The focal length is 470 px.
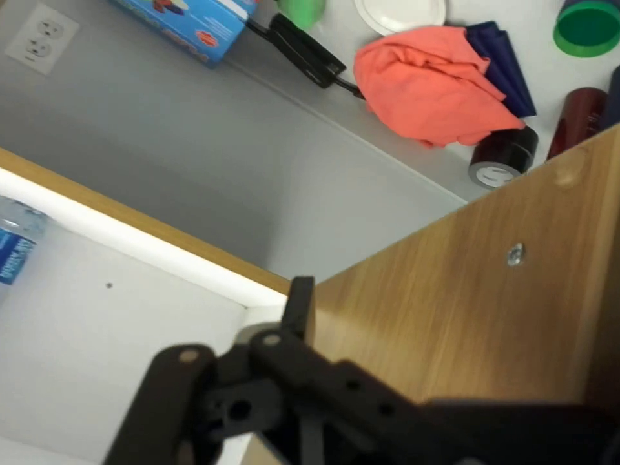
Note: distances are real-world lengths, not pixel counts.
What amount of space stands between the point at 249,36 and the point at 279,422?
0.934 meters

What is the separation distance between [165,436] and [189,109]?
86.0cm

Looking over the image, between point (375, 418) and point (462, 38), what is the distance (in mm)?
757

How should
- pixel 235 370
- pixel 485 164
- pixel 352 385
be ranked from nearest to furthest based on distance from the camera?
pixel 352 385, pixel 235 370, pixel 485 164

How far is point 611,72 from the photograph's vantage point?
2.294 ft

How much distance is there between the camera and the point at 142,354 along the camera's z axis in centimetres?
76.0

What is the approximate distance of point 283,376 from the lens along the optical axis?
10.2 cm

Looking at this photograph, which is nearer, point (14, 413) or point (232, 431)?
point (232, 431)

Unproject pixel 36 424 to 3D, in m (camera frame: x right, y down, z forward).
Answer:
(-0.385, 0.272, 0.704)

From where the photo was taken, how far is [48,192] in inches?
18.99

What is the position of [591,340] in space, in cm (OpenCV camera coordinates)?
(6.0, 2.3, 9.6)

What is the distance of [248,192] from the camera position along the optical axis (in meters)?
0.896

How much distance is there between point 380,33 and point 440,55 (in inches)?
4.30

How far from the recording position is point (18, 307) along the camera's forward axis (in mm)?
715

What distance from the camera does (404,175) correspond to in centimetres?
100.7

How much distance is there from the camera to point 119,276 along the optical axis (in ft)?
2.508

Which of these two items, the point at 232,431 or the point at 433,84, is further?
the point at 433,84

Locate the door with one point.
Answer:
(468,277)
